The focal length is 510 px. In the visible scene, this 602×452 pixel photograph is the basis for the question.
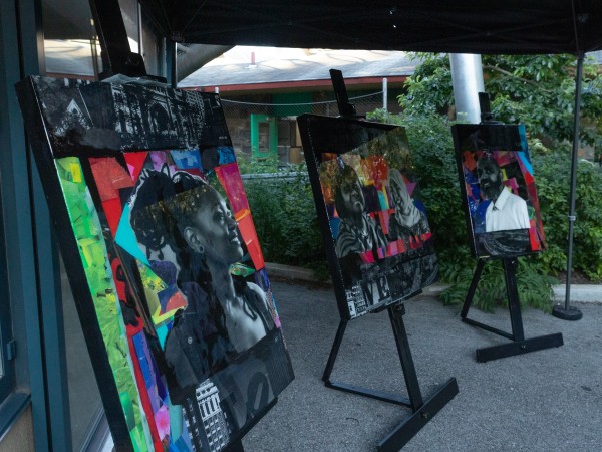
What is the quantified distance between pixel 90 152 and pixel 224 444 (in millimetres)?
936

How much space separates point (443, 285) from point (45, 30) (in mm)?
4451

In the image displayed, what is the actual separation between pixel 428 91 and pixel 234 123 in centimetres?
696

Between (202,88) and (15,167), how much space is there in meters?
12.8

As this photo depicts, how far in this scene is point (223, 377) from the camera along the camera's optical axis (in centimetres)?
162

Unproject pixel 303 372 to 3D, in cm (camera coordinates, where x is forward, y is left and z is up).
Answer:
(372, -2, -107)

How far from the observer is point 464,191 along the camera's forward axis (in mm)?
3835

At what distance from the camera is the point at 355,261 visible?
2.79m

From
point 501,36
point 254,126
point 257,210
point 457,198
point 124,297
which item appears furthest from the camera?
point 254,126

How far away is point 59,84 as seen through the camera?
1.33 meters

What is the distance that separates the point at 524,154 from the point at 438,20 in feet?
4.24

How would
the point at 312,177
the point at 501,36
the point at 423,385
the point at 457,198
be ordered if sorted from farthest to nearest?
the point at 457,198
the point at 501,36
the point at 423,385
the point at 312,177

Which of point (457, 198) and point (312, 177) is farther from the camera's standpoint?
point (457, 198)

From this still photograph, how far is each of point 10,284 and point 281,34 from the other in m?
3.11

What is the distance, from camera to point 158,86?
66.5 inches

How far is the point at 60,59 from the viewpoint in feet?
7.19

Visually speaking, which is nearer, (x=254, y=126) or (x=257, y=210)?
(x=257, y=210)

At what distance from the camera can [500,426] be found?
2949 millimetres

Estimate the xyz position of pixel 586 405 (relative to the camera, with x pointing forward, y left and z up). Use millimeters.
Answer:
(3158, -1821, -1143)

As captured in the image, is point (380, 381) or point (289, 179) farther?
point (289, 179)

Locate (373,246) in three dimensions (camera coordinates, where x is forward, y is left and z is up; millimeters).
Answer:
(2921, -422, -119)

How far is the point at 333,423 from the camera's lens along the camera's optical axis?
304 cm

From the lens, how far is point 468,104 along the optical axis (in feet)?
21.6
